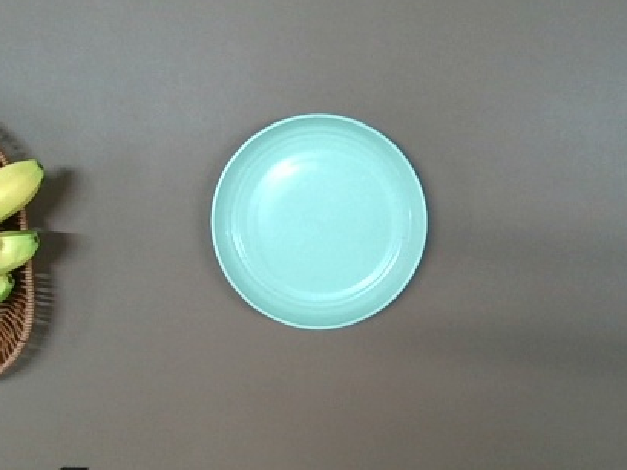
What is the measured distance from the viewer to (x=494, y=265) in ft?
1.91

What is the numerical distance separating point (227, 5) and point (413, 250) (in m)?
0.28

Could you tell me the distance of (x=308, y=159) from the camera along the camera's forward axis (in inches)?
22.32

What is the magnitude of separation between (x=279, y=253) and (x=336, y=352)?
11.7cm

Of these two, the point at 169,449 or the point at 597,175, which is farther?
the point at 169,449

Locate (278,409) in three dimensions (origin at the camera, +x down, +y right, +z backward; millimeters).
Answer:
(181, -37, -604)

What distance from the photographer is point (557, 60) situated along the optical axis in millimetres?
558

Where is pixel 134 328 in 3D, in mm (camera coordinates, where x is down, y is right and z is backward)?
(96, -183, -596)

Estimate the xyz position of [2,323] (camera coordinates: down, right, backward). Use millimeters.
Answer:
(90, -314, -586)

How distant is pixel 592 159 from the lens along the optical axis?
567mm

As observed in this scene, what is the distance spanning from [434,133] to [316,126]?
112 millimetres

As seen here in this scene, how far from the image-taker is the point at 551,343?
0.59m

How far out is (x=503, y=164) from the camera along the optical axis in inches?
22.44

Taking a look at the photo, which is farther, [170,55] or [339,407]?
[339,407]

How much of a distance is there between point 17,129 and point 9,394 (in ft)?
0.90

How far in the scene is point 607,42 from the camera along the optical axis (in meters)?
0.56

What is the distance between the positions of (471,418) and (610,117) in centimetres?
32.1

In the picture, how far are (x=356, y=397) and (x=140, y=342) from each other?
229mm

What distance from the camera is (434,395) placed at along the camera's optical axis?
598 mm

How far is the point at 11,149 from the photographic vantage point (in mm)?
578
